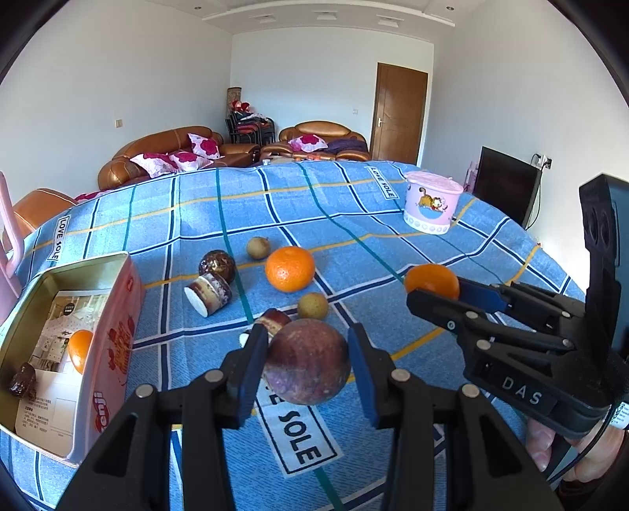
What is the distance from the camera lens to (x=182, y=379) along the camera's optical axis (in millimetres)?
141

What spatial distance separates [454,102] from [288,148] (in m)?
2.592

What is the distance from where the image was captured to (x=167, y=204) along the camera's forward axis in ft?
1.071

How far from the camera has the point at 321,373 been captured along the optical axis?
10.1cm

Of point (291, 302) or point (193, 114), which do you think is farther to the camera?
point (193, 114)

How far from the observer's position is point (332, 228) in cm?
33.4

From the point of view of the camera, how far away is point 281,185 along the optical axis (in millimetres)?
389

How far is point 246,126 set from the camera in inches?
128.46

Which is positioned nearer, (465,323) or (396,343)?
(465,323)

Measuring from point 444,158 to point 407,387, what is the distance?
154.92 inches

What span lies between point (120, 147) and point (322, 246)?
280.5 cm

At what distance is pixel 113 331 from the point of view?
0.433 ft

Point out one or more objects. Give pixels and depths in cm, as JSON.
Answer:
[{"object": "dark round fruit", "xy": [217, 265], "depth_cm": 21.0}, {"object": "round purple-brown fruit", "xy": [306, 369], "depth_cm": 10.0}, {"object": "blue checked cloth", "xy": [394, 243], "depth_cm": 30.9}, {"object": "open pink tin", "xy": [106, 315], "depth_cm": 12.9}]

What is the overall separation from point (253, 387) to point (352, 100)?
4.387 metres

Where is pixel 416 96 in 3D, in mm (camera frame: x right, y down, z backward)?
(1876, -2968, -3015)

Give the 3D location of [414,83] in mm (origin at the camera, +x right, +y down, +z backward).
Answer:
(1833, -3167, -2880)

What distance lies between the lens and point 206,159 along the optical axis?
2297 mm

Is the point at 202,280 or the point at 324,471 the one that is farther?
the point at 202,280
